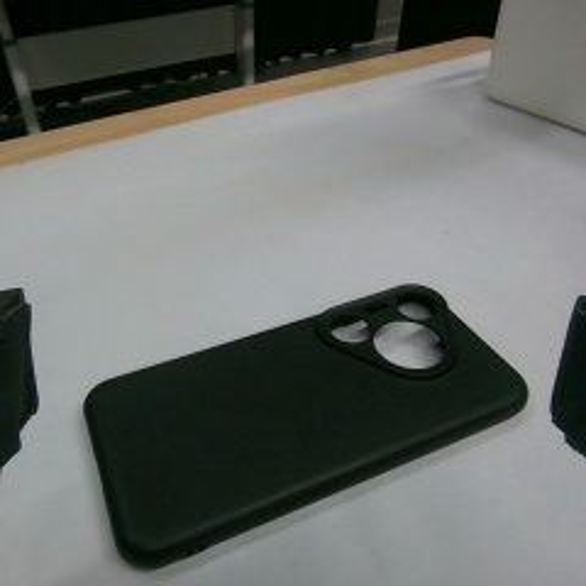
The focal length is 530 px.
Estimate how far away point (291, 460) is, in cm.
18.4
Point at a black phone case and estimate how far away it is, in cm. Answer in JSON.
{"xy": [238, 430], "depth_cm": 19.3}
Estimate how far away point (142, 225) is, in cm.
31.8
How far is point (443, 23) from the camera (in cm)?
137.5
